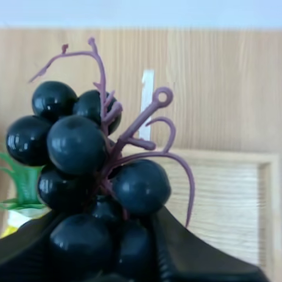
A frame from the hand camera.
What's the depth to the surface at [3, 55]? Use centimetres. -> 29.4 centimetres
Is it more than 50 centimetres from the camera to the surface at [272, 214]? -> No
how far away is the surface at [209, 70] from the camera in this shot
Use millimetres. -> 266 millimetres
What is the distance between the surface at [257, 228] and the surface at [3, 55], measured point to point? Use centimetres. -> 34.9 centimetres
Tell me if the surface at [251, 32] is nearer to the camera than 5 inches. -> No
